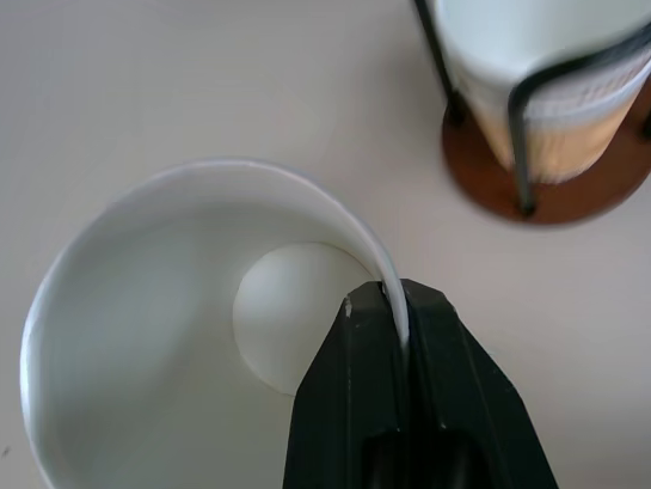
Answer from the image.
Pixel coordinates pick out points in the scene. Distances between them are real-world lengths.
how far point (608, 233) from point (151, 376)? The Euclidean distance from point (608, 233) to point (151, 376) measures 0.211 meters.
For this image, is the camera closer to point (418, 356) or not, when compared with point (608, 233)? Yes.
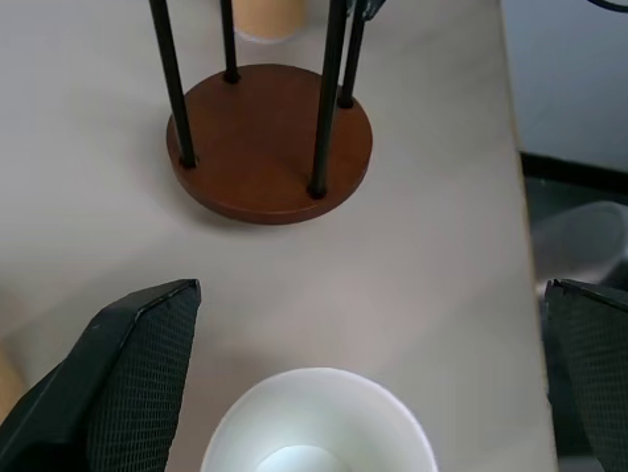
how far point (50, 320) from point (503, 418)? The Euclidean distance from point (50, 320) to point (503, 418) measures 0.235 meters.
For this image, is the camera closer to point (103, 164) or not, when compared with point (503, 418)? No.
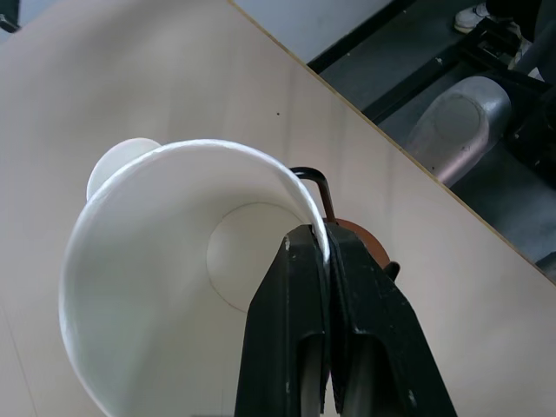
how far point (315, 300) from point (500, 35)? The Euclidean distance from point (315, 300) to point (500, 35) measures 1.268 meters.
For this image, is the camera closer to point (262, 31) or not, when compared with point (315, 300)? No.
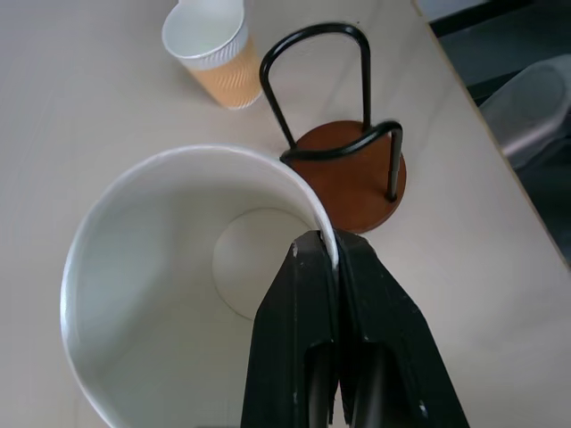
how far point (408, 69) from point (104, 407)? The Euclidean distance from point (408, 69) to point (104, 407) measures 0.331 meters.
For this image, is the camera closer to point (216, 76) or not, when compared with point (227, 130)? Yes.
